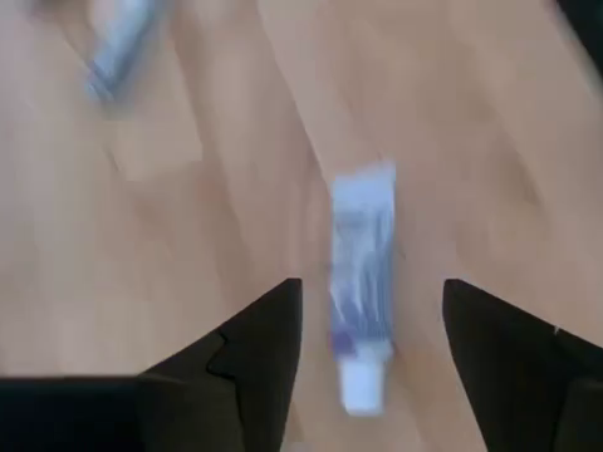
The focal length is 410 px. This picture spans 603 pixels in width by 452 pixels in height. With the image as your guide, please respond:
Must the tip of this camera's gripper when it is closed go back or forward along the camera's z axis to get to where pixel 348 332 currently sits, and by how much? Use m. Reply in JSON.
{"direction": "forward", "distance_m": 0.056}

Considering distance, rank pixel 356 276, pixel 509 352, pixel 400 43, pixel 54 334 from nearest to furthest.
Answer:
pixel 509 352, pixel 356 276, pixel 54 334, pixel 400 43

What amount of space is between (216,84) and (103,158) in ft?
0.231

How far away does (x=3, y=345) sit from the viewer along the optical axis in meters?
0.200

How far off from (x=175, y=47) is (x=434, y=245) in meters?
0.178

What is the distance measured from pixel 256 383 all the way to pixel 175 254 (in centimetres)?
14.3

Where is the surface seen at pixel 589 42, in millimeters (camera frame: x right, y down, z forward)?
(156, -100, 206)

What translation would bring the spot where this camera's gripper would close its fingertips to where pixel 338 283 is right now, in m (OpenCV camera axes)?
(-0.004, 0.004, 0.066)

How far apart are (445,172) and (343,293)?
8.1cm

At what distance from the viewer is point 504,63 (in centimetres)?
20.8

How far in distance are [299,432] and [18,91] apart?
234 millimetres

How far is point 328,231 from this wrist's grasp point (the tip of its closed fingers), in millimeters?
89

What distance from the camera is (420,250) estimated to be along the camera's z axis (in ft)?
0.615

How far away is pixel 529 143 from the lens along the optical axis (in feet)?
0.640

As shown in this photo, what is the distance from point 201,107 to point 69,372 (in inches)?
5.60

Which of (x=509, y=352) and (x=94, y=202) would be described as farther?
(x=94, y=202)

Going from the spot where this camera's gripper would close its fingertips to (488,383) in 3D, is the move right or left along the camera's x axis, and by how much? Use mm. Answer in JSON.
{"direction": "right", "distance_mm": 17}

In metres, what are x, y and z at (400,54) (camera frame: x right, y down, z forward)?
(0.054, -0.093, 0.217)

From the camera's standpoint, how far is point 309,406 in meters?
0.175

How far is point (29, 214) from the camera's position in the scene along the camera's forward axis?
217 millimetres

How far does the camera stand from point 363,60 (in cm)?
21.8

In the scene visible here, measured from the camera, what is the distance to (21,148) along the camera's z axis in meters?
0.228

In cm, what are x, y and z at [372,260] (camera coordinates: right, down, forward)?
(3.0, 1.5, 17.0)

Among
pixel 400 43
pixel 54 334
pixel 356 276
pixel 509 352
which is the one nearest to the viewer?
pixel 509 352

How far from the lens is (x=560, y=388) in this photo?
0.182ft

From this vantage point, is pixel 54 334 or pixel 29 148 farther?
pixel 29 148

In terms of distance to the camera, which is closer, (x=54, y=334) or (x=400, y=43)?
(x=54, y=334)
